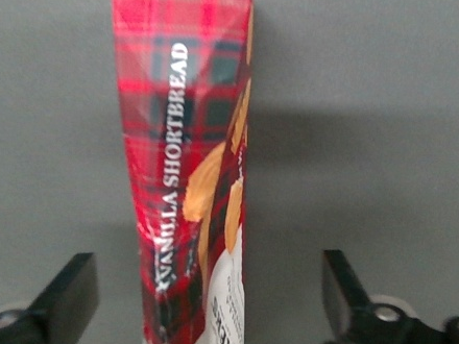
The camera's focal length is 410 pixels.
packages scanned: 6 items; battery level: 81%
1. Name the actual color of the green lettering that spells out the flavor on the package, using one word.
White
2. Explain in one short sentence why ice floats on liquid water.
Ice floats because it is less dense than liquid water.
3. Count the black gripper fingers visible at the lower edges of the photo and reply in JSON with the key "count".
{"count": 2}
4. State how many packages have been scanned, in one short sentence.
6 items have been scanned.
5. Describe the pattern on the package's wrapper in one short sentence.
The wrapper has a tartan plaid pattern.
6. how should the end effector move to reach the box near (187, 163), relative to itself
For the jaws to reach the box near (187, 163), they need to travel 0.003 meters left, 0.049 meters up and 0.037 meters back.
